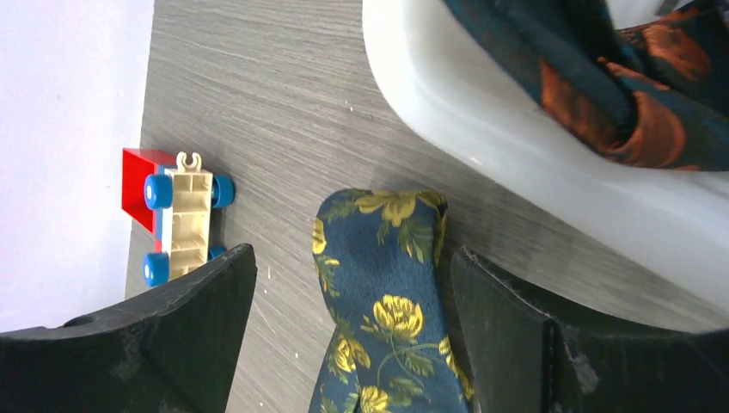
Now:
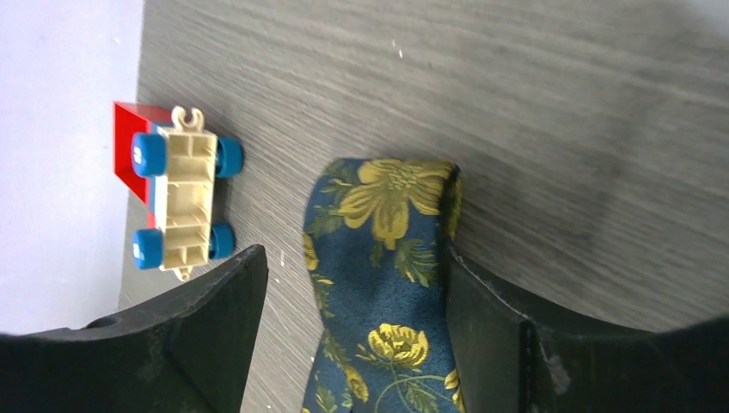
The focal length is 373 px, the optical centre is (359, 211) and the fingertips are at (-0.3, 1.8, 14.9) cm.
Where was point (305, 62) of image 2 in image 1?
[282, 114]
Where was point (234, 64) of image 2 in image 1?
[225, 116]
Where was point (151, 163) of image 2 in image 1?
[160, 198]
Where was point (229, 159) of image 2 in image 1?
[222, 192]
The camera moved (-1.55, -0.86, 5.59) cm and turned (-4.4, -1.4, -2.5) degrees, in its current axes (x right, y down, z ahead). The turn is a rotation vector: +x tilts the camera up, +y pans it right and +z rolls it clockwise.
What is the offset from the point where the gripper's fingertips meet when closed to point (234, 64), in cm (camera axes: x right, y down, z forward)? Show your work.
Match in image 1: (225, 116)
Lens distortion: small
With the camera's turn undone = (225, 116) rotated by (4.4, 1.4, 2.5) degrees = (237, 80)
Parallax in y = 80 - 64 = 16 px
Pixels from centre = 80 - 211 = -131 px
Depth = (focal length * move down - pixels from centre * move ahead) / parallax = (373 * (-0.86) - (-131) * 5.59) / 16 = (-320.78 - (-732.29)) / 16 = 411.51 / 16 = 25.7 cm
Right of the camera = (x - centre x) * depth / focal length = (234 - 359) * 25.7 / 373 = -8.6 cm
Down from the camera = (y - centre y) * depth / focal length = (64 - 211) * 25.7 / 373 = -10.1 cm
From the fingertips = (right, down, depth) - fingertips = (-8.6, -10.1, 25.7) - (-0.3, 1.8, 14.9) = (-8.3, -11.9, 10.8) cm
Would closing now pinch that exact spot? no
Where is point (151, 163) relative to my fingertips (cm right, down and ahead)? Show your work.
Match in image 1: (160, 198)
Lens distortion: small
With the camera's turn undone = (160, 198) rotated by (4.4, 1.4, 2.5) degrees = (172, 161)
Parallax in x = 172 - 151 = 21 px
Pixels from centre = 172 - 359 = -187 px
Depth = (focal length * move right - pixels from centre * move ahead) / parallax = (373 * (-1.55) - (-187) * 5.59) / 21 = (-578.15 - (-1045.33)) / 21 = 467.18 / 21 = 22.2 cm
Right of the camera ~ -12.5 cm
Down from the camera ~ -2.9 cm
From the fingertips = (right, down, depth) - fingertips = (-12.5, -2.9, 22.2) - (-0.3, 1.8, 14.9) = (-12.2, -4.7, 7.3) cm
Would closing now pinch that exact spot? no
